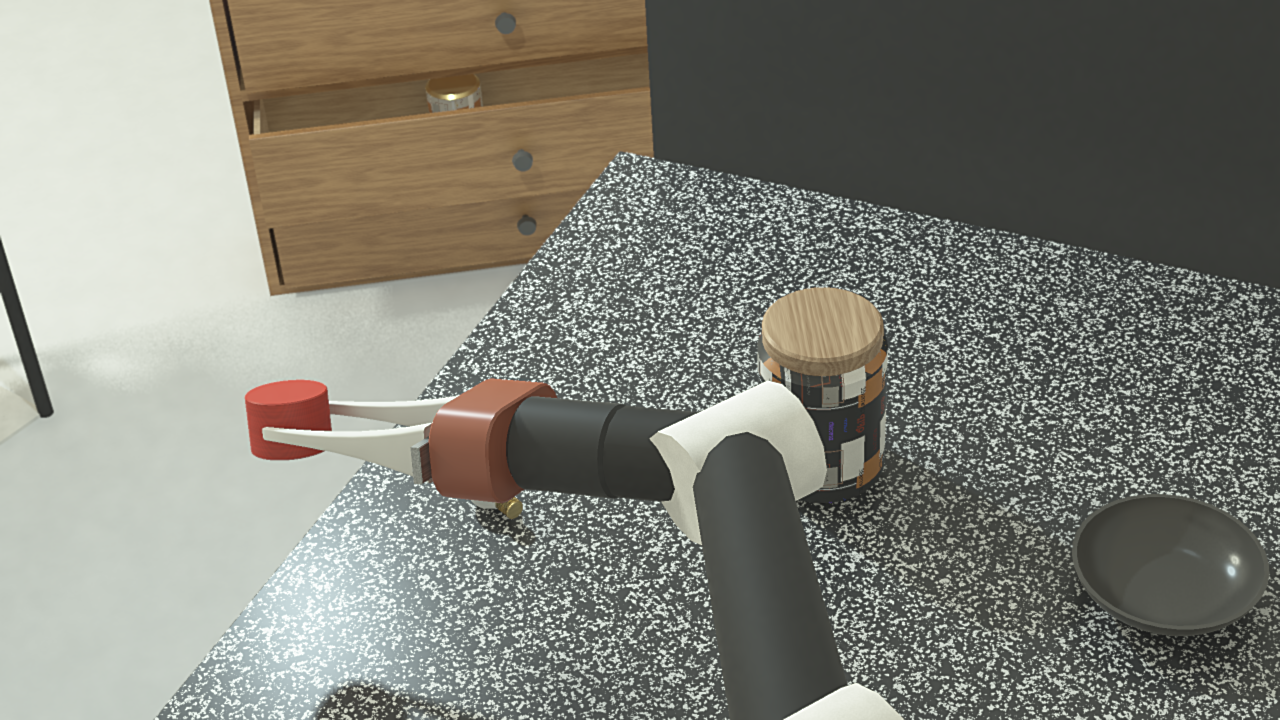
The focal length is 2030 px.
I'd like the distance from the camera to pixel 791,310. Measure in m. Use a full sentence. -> Pixel 791,310 has a depth from the camera of 1.33 meters.
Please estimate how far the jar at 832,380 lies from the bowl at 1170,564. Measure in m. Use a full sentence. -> The distance separating the jar at 832,380 and the bowl at 1170,564 is roughly 0.25 meters.
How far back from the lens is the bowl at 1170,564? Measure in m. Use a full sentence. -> The camera's distance to the bowl at 1170,564 comes out to 1.30 meters.
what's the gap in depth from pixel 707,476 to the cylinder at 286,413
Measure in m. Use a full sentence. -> Along the optical axis, the cylinder at 286,413 lies beyond pixel 707,476 by 0.16 meters.
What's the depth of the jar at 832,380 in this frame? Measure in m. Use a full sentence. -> Seen from the camera, the jar at 832,380 lies at a depth of 1.30 meters.
